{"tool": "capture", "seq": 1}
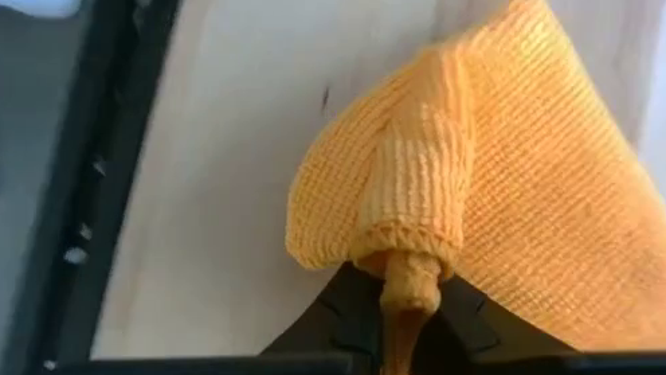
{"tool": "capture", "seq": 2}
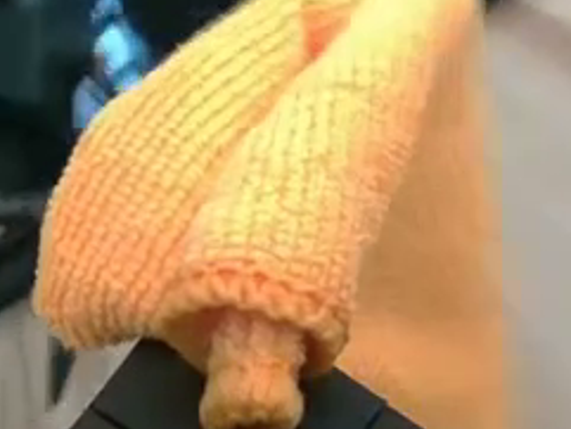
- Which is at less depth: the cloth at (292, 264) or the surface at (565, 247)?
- The cloth at (292, 264)
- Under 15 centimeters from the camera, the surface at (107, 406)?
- Yes
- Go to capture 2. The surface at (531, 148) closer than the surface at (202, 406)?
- No
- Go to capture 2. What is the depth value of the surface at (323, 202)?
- 9.1 centimeters
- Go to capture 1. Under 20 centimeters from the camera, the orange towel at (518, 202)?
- Yes
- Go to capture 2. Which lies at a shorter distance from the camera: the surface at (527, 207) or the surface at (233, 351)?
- The surface at (233, 351)
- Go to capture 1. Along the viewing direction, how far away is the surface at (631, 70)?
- 12.8 centimeters
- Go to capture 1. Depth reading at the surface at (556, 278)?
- 11.4 centimeters
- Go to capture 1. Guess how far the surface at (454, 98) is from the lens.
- 10.0 centimeters
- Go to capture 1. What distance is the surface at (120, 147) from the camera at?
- 11.1 centimeters
